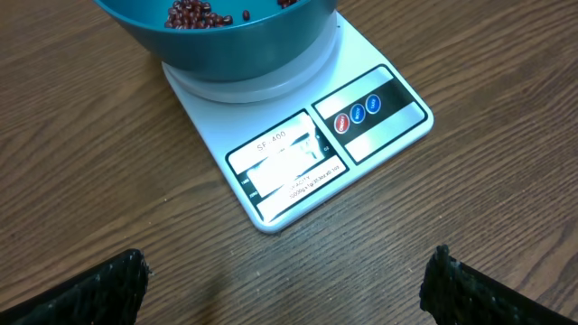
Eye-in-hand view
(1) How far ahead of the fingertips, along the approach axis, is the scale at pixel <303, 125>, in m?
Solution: 0.129 metres
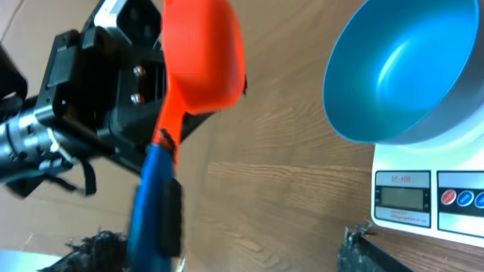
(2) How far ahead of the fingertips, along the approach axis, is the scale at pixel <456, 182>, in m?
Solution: 0.160 metres
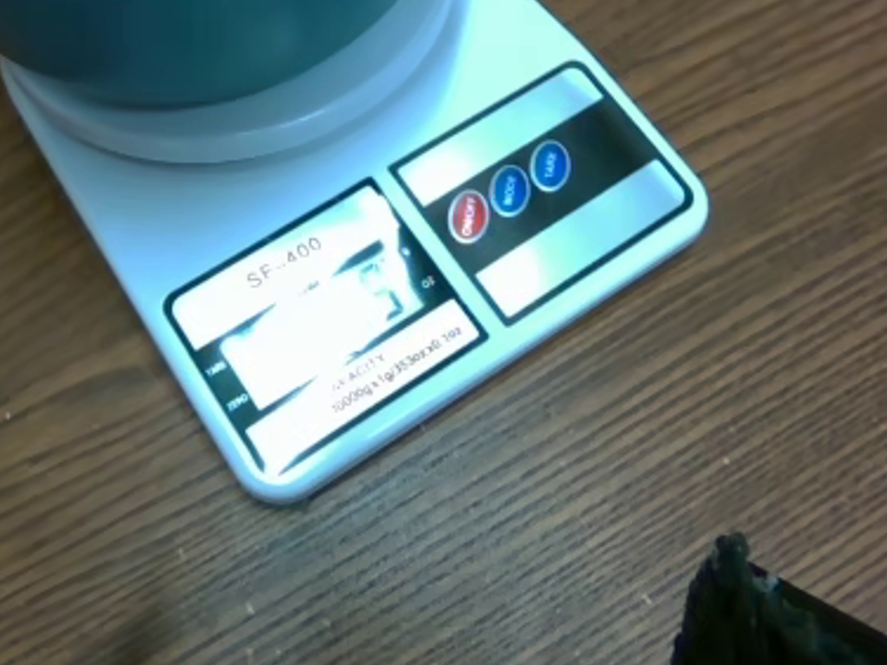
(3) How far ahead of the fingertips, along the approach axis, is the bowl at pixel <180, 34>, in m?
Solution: 0.099 metres
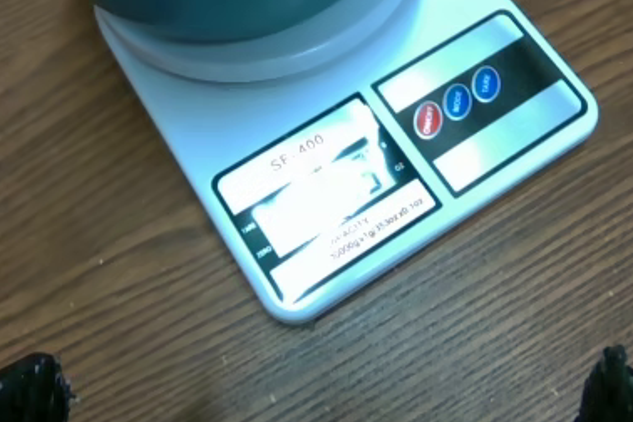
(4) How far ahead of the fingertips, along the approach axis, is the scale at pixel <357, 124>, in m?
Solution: 0.131 metres
